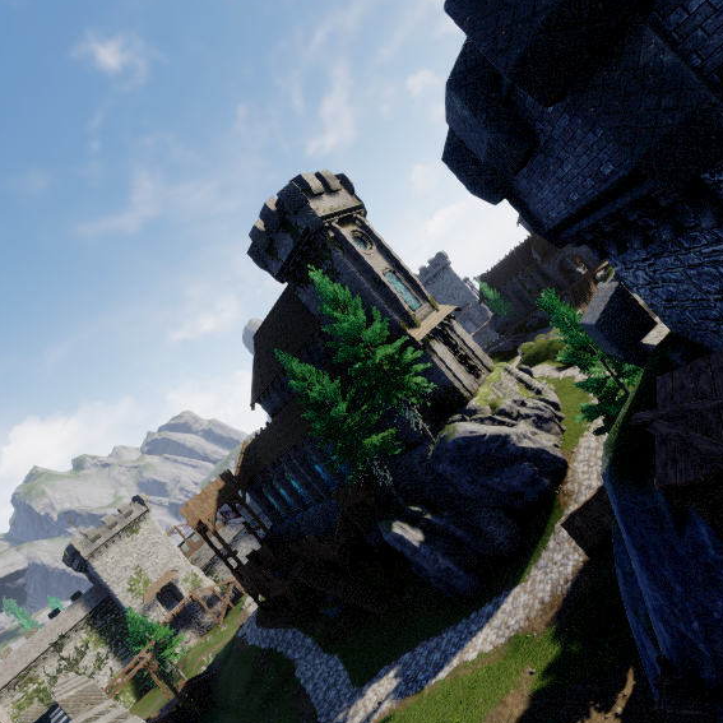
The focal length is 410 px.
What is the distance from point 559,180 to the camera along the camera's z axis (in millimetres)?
7136

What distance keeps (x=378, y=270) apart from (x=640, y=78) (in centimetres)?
2558

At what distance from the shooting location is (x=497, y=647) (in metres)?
20.5

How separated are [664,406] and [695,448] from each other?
4.64 ft

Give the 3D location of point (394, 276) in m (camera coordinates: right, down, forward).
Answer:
(2.58, -6.69, 31.55)

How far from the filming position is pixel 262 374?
136 ft

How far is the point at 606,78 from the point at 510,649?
912 inches

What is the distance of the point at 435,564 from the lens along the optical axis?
25564 millimetres

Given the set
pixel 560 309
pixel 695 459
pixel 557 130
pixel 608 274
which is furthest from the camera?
pixel 608 274

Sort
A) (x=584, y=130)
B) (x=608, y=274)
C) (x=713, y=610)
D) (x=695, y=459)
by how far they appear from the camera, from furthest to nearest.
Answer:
(x=608, y=274) > (x=713, y=610) > (x=584, y=130) > (x=695, y=459)

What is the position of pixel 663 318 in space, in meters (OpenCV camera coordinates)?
(6.75, -0.98, 9.06)

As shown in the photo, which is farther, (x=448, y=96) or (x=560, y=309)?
(x=560, y=309)

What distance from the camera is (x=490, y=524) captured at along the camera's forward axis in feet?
85.9

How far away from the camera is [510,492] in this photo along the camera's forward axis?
947 inches

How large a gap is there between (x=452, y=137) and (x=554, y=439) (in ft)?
73.2

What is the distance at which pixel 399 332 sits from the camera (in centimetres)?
2930

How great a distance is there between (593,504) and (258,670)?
31518mm

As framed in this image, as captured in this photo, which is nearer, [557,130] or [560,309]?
[557,130]

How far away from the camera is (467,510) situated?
2694 centimetres

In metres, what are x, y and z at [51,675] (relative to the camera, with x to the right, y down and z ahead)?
(-40.50, 40.91, 54.58)

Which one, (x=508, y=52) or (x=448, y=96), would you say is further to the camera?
(x=448, y=96)

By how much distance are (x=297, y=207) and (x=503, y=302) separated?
4558cm

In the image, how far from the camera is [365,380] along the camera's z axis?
24.2m
